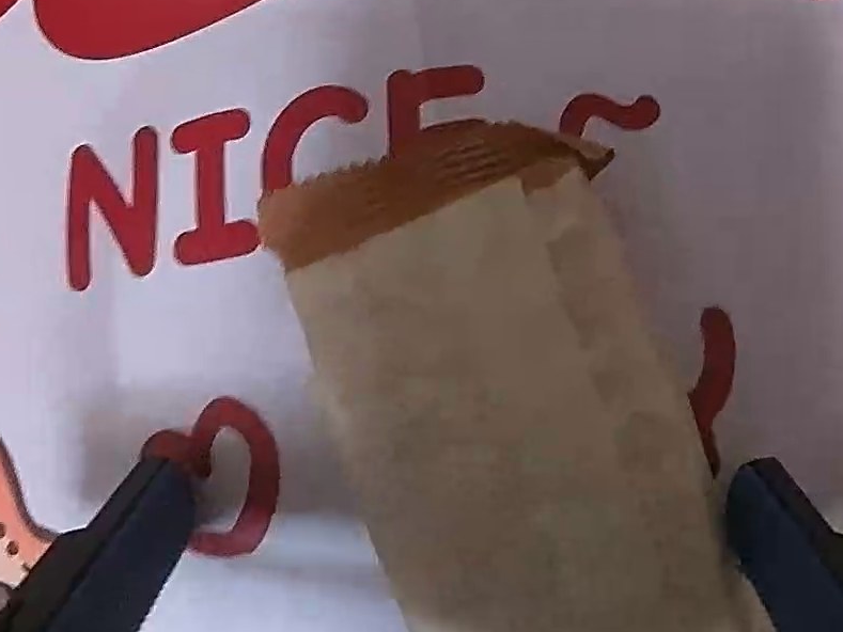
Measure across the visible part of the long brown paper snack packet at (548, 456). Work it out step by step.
True span ~ 5.7 cm
Opposite edges: (365, 519), (687, 410)
Span in the image = sqrt((687 - 365)**2 + (519 - 410)**2) = 340 px
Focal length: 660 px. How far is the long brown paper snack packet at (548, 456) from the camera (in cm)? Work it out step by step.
Distance from the camera = focal length * true span / span in the image = 660 * 5.7 / 340 = 11.1 cm
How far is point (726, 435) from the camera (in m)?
0.116
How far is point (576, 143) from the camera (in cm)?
12.4
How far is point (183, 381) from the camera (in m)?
0.119
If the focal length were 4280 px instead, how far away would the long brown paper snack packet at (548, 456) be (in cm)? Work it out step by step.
Distance from the camera = focal length * true span / span in the image = 4280 * 5.7 / 340 = 71.8 cm
